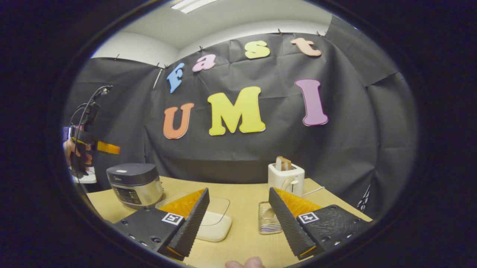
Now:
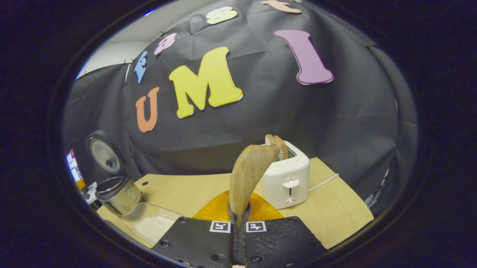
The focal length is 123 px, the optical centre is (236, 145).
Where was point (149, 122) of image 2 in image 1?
[178, 131]
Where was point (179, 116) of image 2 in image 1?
[210, 133]
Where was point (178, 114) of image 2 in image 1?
[210, 131]
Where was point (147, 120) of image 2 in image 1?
[175, 128]
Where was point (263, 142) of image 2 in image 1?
[274, 161]
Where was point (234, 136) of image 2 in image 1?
[253, 156]
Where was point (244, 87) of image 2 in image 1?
[267, 122]
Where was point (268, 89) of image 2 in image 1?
[283, 126]
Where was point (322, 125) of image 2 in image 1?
[315, 154]
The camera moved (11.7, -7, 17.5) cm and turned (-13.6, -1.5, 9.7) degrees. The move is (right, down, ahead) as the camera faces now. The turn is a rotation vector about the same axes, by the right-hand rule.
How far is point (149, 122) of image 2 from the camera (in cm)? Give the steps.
In image 1: (178, 131)
Lens distortion: too large to triangulate
Depth by eye ≈ 63.4 cm
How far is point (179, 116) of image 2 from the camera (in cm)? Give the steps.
In image 1: (210, 133)
Lens distortion: too large to triangulate
Depth by eye ≈ 54.8 cm
